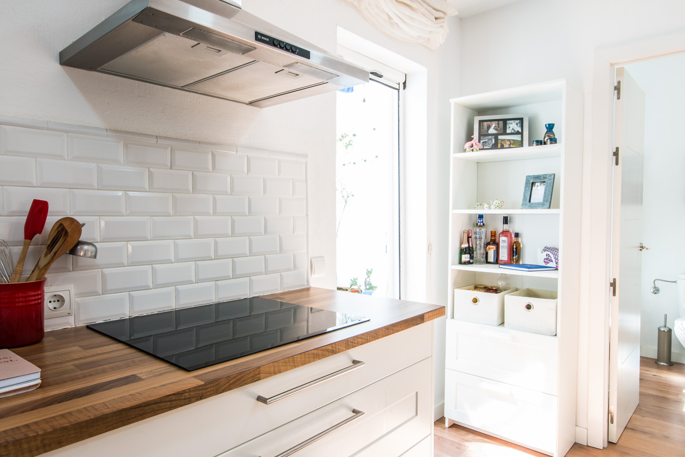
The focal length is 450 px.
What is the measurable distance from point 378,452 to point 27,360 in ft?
3.15

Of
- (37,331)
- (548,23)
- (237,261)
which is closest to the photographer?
(37,331)

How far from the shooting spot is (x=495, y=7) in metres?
2.89

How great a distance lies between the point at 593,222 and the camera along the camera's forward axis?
2.55m

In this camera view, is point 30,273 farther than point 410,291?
No

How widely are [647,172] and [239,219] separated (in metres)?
3.84

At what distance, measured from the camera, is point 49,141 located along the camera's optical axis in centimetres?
117

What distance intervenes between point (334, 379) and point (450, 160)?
1.91 m

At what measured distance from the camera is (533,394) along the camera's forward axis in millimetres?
2441

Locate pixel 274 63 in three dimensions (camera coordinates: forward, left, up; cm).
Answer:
(118, 18, 44)

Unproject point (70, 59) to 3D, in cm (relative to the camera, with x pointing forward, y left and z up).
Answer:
(115, 72, 45)

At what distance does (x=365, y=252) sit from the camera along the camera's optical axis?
2592mm

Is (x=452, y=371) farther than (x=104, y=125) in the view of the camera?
Yes

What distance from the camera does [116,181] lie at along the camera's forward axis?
1.30 m

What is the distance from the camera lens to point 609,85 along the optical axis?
250 cm

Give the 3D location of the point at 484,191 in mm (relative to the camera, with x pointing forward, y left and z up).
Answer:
(3000, -937, 244)

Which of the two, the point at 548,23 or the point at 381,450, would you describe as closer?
the point at 381,450

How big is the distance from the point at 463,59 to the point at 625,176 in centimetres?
125

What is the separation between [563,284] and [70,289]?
2277 millimetres

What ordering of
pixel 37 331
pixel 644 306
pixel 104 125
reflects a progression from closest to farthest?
pixel 37 331
pixel 104 125
pixel 644 306

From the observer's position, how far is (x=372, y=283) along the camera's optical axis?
2.64 meters

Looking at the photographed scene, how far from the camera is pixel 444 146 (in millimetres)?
2903

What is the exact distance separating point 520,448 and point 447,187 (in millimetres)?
1562
